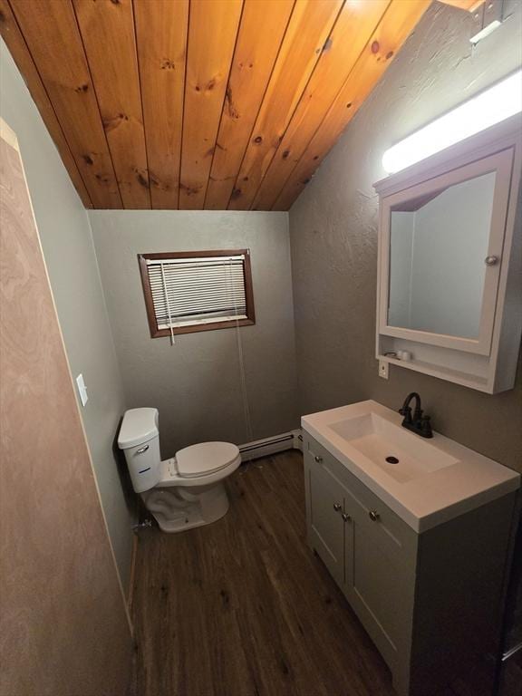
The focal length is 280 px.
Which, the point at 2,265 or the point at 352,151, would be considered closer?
the point at 2,265

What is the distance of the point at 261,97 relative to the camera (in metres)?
1.24

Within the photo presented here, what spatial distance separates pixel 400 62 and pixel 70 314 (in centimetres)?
172

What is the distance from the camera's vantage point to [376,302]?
144cm

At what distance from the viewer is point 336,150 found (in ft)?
5.18

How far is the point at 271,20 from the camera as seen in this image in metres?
0.98

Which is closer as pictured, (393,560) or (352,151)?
(393,560)

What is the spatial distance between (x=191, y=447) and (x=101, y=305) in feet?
3.78

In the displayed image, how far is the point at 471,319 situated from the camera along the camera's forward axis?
3.29 ft

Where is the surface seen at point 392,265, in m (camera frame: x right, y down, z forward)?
(0.61, -0.38, 1.27)

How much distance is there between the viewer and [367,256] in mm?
1489

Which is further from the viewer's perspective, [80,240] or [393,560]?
[80,240]

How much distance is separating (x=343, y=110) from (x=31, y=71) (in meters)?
1.30

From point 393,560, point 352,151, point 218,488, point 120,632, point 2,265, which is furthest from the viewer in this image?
point 218,488

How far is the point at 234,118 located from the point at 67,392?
1.41 metres

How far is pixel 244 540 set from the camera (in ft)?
5.66

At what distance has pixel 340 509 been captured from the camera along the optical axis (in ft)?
4.02

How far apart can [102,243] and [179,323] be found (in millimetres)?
732

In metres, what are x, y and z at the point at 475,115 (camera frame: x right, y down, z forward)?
(0.71, -0.77, 0.91)

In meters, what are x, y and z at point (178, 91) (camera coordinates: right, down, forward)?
(-0.34, -1.07, 1.15)

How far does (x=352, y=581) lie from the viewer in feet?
4.00

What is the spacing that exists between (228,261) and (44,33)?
1390 millimetres

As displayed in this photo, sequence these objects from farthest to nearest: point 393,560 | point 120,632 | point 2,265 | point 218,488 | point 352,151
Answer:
1. point 218,488
2. point 352,151
3. point 120,632
4. point 393,560
5. point 2,265
